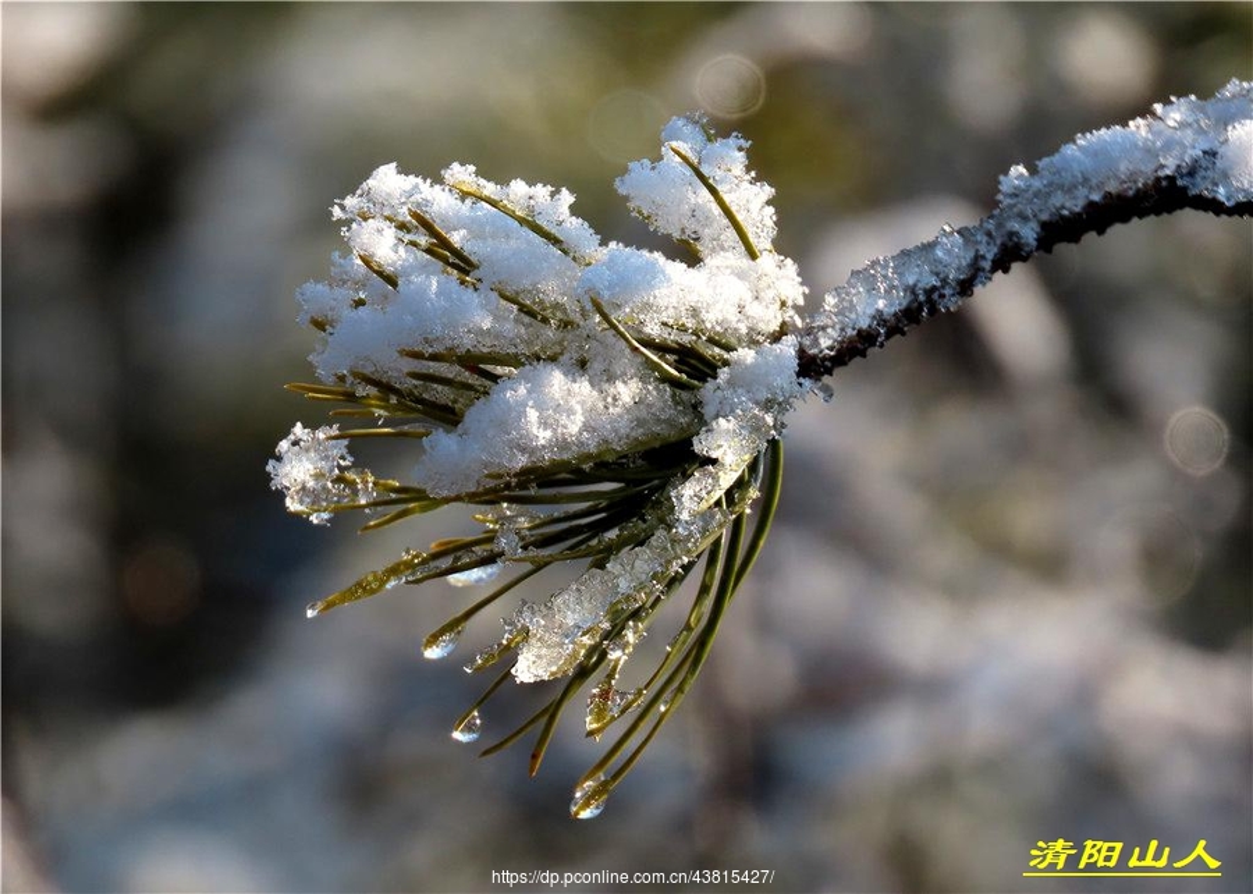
camera to the clump of snow located at (x=560, y=357) distance pls
Give it in cm. Digits only.
17.1
Point (x=1039, y=234) is less than 40 cm from camera, true? Write 1 for yes and 0 for no.
1
Estimate depth: point (x=744, y=400). Give it in cm. Digits only.
16.9
Calculate the distance from point (x=1039, y=234) to the clump of snow located at (x=560, y=357). Give it in cm. Digits only.
5.9
